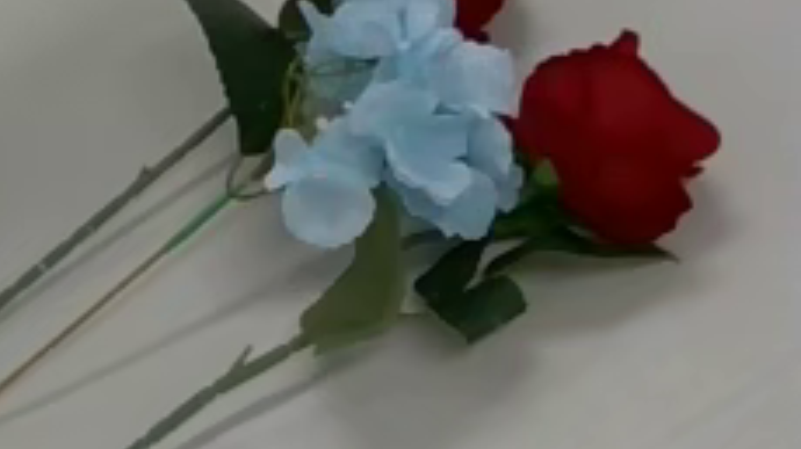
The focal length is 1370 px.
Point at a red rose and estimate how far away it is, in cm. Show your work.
Pixel: (618, 144)
Edge pixels: (547, 59), (681, 215)
Size in the image = sqrt((681 - 547)^2 + (215 - 59)^2) = 206 px
Real size ≈ 7.9 cm
Distance from the camera = focal length * real size / size in the image = 1370 * 7.9 / 206 = 52.5 cm
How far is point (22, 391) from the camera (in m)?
0.587
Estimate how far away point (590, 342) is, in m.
0.518
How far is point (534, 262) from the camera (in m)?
0.548
